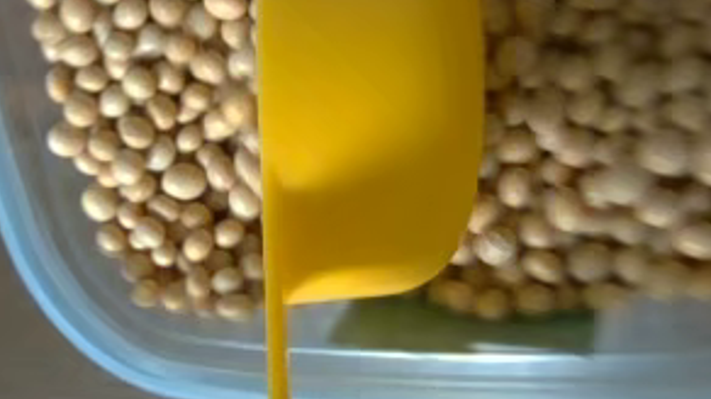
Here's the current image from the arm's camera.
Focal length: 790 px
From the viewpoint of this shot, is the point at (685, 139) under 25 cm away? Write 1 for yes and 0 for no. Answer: 1
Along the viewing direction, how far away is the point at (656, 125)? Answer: 13.0 cm
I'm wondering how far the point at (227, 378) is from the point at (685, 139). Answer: 8.9 cm
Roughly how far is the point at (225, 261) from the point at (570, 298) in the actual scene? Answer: 6.6 cm
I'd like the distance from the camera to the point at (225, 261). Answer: 15.7 cm
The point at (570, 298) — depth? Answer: 13.8 cm
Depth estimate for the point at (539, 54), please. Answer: 13.4 cm
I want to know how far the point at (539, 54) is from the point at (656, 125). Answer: 2.1 cm
